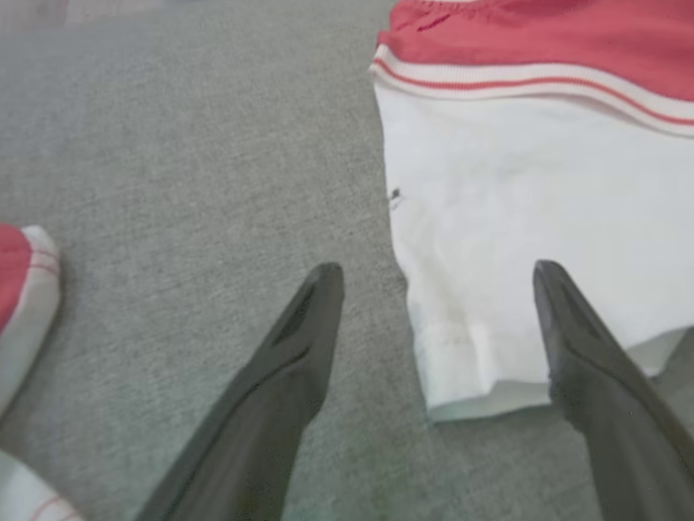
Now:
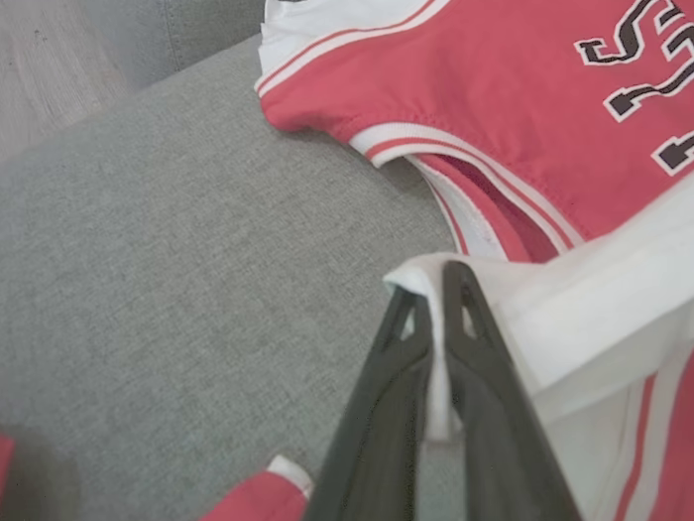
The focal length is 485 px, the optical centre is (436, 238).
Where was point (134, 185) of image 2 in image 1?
[81, 44]
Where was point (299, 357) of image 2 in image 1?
[125, 170]
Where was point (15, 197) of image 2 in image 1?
out of view
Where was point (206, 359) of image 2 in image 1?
[41, 157]
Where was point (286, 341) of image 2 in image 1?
[122, 157]
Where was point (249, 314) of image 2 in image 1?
[105, 132]
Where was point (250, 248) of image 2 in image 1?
[141, 89]
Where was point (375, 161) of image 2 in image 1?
moved
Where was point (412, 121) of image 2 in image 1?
moved
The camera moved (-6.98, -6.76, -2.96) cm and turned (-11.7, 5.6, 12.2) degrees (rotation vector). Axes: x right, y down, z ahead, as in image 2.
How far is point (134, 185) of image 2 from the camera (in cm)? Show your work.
Same point in image 1: (81, 44)
Lens distortion: too large to triangulate
Depth ≈ 21.0 cm
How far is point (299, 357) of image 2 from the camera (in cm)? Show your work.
Same point in image 1: (125, 170)
Lens distortion: small
Corrected for the turn = (125, 170) rotated by (11.7, -5.6, -12.2) degrees = (20, 138)
Shift in x = 20 − 299 = -279 px
Pixels from centre = 20 − 436 = -416 px
Depth = (focal length × move right − pixels from centre × move ahead) / shift = (485 × (-6.98) − (-416) × (-2.96)) / (-279) = (-3385.3 − 1231.36) / (-279) = -4616.66 / (-279) = 16.5 cm
